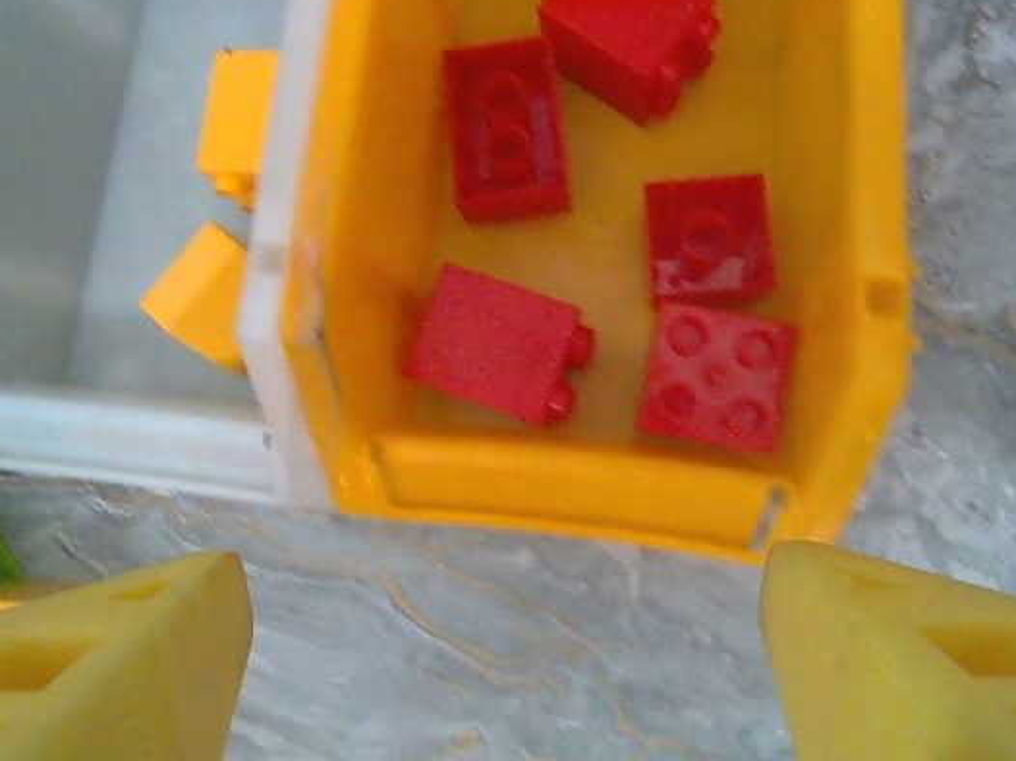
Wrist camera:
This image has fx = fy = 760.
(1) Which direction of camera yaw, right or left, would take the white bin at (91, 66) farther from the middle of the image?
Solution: Right
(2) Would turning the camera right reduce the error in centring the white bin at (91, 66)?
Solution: No
